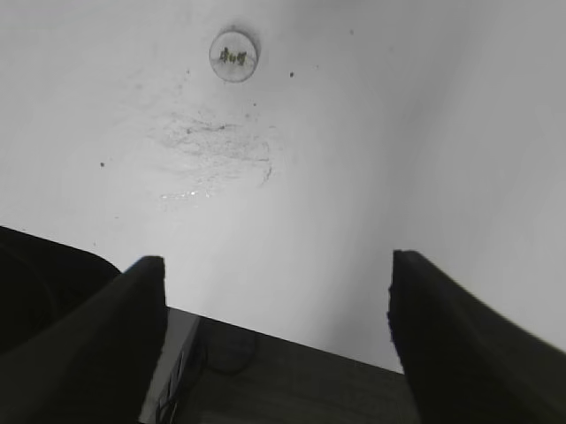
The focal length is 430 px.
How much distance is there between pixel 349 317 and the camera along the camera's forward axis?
33.4 cm

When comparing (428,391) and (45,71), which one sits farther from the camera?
(45,71)

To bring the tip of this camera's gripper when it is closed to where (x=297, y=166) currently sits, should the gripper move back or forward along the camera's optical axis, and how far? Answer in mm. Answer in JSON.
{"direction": "forward", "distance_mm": 176}

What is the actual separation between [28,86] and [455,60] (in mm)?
270

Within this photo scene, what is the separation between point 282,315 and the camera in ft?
1.09

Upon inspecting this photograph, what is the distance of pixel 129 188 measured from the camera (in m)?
0.30

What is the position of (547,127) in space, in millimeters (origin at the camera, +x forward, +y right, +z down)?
(293, 176, -45)

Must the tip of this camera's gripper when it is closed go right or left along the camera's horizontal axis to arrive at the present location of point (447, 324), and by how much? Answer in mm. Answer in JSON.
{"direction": "right", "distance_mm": 33}

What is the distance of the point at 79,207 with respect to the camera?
0.30 m

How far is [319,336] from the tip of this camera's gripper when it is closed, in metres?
0.23

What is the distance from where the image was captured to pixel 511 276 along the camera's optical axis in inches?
12.87

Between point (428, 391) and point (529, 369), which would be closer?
point (529, 369)

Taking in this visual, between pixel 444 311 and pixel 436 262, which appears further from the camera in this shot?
pixel 436 262

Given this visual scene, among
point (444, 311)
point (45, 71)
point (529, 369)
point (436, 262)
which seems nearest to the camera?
point (529, 369)

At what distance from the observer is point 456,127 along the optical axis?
0.29 m

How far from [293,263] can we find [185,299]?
0.09 metres

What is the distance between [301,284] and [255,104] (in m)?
0.14

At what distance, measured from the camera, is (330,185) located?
0.989ft

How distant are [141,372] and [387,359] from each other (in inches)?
11.17

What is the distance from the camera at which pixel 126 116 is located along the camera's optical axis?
0.28 m

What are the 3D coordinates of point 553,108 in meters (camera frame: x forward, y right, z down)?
(0.289, 0.177, -0.058)

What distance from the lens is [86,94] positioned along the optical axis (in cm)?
27.9

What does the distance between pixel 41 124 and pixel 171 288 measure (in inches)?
5.59

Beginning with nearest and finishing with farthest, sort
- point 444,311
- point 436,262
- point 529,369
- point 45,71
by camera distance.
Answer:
1. point 529,369
2. point 444,311
3. point 45,71
4. point 436,262

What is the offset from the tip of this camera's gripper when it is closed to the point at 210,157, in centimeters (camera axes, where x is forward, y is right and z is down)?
(17.2, -4.9, -5.1)

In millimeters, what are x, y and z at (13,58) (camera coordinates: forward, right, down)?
(271, -168, -85)

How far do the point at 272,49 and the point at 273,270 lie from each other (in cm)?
15.5
